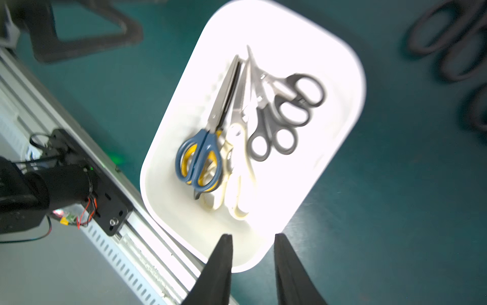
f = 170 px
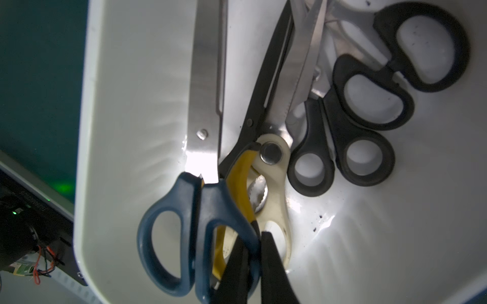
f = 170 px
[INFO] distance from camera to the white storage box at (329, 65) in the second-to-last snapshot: 7 inches.
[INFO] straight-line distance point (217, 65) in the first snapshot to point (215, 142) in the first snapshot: 3 inches.
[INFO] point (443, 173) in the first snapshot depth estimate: 8 inches.
